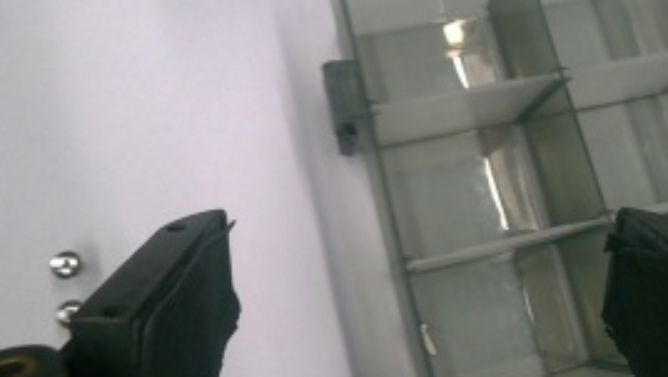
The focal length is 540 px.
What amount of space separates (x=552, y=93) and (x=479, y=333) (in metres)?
0.09

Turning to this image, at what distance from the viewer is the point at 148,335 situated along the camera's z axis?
2.63 inches

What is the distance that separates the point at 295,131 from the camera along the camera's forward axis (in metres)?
0.21

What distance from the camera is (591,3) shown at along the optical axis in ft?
0.73

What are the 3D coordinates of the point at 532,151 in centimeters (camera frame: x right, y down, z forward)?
(7.6, -1.4, 20.3)

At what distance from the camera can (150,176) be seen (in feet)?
0.66

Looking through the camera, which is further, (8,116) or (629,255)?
(8,116)

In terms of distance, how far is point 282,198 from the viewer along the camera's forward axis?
20.1 cm

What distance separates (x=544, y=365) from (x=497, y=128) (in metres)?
0.09

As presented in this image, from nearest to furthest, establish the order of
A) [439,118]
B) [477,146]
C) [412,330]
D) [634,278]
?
[634,278] < [412,330] < [439,118] < [477,146]

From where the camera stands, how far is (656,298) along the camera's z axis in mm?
77

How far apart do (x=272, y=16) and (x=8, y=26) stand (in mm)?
98

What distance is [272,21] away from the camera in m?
0.22

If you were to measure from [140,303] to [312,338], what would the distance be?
12.9cm

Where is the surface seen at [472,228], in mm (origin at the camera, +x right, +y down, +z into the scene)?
(52, 15, 200)

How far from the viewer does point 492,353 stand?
190 mm

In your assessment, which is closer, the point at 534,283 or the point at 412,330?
the point at 412,330

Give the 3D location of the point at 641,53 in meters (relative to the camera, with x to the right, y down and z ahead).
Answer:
(0.129, -0.056, 0.219)

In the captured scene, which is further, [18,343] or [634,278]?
[18,343]

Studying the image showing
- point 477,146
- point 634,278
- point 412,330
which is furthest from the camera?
point 477,146

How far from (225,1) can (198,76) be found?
0.108 feet

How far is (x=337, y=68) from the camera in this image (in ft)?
0.58

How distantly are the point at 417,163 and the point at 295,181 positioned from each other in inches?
1.82
